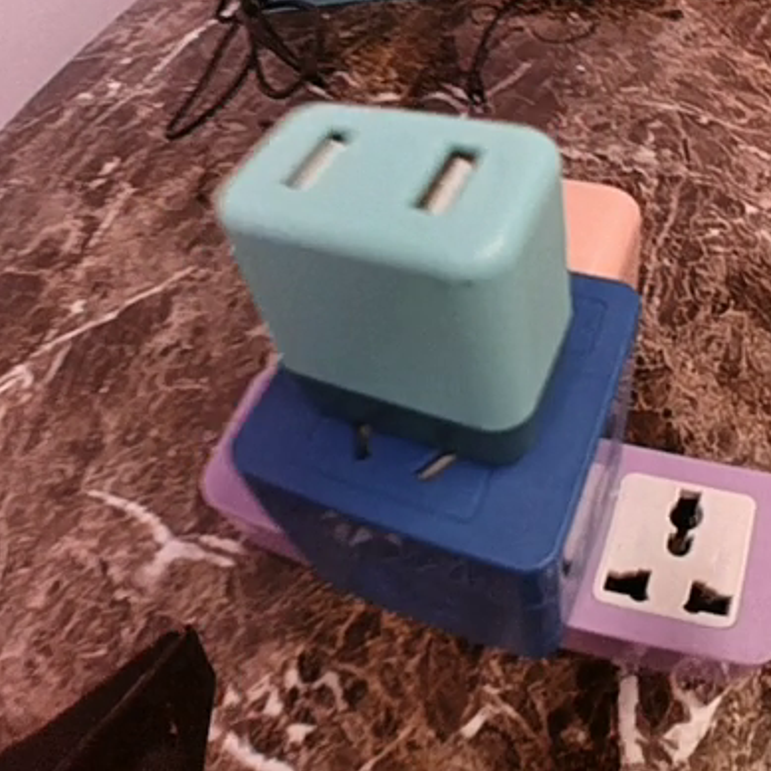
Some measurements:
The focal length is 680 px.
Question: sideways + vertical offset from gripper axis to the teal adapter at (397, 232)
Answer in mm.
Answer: Left by 11 millimetres, up by 65 millimetres

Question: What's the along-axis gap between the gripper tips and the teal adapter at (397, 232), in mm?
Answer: 7 millimetres

